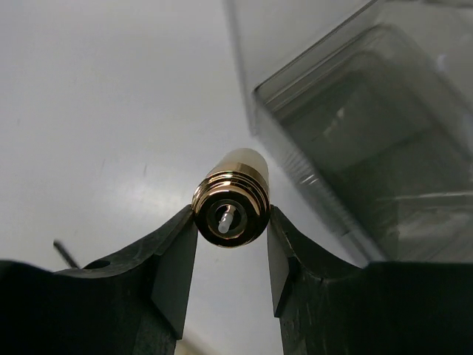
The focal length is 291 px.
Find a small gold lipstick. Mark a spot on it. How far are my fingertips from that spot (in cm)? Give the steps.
Where the fingertips would meet: at (231, 212), depth ≈ 14.9 cm
Small gold lipstick: at (235, 170), depth ≈ 14.1 cm
Ahead = object depth - fingertip depth = 14.1 - 14.9 = -0.8 cm
Right of the fingertips ≈ 0.2 cm
Down from the fingertips ≈ -2.1 cm
Straight-line distance = √(ahead² + right² + down²) = √((-0.8)² + 0.2² + (-2.1)²) = 2.3 cm
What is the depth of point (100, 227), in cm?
40.4
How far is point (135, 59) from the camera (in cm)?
43.0
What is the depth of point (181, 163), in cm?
40.8
